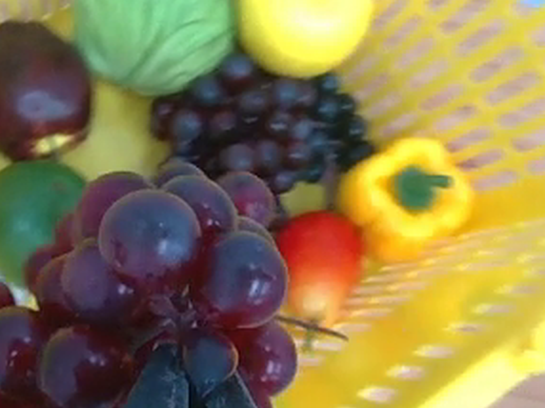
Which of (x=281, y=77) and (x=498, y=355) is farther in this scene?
(x=281, y=77)

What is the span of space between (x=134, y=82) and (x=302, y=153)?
0.109 m

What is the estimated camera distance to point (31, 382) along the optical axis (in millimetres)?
143

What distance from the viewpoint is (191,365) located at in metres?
0.126

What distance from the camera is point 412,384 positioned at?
0.951ft

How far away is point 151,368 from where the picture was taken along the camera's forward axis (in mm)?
126

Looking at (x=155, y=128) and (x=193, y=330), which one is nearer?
(x=193, y=330)

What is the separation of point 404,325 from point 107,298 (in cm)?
25.1

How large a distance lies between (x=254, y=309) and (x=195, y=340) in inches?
0.48

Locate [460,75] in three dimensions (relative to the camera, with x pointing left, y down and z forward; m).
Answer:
(-0.105, -0.072, 0.443)

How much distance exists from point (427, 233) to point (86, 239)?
329 millimetres

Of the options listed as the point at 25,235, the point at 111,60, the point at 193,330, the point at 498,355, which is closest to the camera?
the point at 193,330

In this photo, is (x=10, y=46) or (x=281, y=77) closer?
(x=10, y=46)

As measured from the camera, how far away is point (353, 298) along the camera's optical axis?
0.463m

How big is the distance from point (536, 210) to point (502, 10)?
0.353ft

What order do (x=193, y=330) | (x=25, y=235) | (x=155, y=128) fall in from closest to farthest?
(x=193, y=330) → (x=25, y=235) → (x=155, y=128)

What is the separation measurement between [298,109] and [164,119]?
82 mm

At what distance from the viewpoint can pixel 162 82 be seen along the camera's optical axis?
0.443m

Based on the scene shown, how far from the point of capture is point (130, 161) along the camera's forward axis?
0.488 metres

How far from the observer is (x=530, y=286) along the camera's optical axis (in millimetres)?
326

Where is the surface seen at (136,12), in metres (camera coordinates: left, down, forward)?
(0.075, -0.104, 0.413)

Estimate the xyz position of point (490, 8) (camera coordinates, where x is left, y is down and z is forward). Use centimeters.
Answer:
(-11.1, -10.0, 40.5)

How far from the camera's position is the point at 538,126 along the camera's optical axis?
1.377 feet
